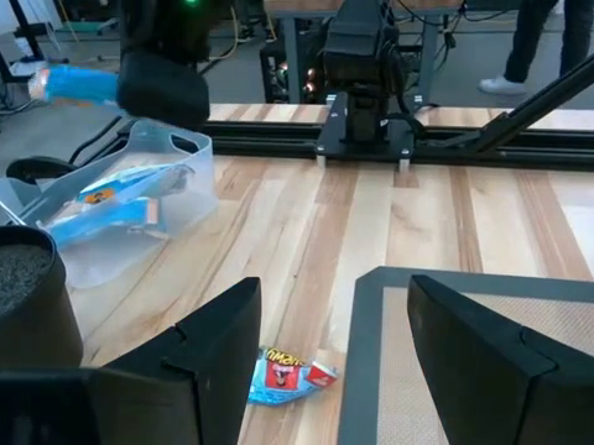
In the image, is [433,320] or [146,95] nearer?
[433,320]

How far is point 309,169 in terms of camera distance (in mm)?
526

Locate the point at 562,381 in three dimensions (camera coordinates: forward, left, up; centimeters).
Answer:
(5.4, -3.7, -2.2)

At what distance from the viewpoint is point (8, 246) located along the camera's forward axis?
0.309 metres

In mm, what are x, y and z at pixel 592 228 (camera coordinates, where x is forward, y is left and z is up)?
(390, -293, -6)

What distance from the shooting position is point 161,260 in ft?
1.340

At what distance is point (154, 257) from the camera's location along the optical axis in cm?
41.3

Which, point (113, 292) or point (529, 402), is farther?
point (113, 292)

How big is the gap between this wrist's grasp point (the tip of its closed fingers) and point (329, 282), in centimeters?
25.7

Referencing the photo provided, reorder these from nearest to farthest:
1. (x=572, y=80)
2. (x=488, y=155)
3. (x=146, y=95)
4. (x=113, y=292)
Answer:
(x=146, y=95), (x=113, y=292), (x=572, y=80), (x=488, y=155)

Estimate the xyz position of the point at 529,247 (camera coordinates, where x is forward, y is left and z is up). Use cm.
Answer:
(37.6, -22.0, -2.4)

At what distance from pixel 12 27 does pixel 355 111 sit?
4.600m

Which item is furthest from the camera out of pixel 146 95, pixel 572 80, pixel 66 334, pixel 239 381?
pixel 572 80

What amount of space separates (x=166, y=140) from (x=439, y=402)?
0.486 meters

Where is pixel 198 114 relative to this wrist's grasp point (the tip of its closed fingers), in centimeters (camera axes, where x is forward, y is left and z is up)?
(17.3, 8.0, 9.6)

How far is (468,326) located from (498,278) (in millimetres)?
312

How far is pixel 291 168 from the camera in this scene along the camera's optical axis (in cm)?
53.0

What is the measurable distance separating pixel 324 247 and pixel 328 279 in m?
0.044

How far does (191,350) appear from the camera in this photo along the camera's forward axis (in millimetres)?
65

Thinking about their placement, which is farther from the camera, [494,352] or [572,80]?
[572,80]

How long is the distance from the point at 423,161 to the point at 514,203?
0.122 meters

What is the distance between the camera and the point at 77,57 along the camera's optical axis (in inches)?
167.04

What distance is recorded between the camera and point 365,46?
426mm

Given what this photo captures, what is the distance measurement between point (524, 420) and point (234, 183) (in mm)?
475

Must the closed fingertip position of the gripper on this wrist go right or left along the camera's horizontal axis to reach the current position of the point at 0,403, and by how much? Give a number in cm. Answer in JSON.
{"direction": "left", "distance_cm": 3.7}

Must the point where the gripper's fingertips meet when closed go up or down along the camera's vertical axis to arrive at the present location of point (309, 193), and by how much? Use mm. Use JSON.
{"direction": "up", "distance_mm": 55}

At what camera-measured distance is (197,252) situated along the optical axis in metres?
0.413
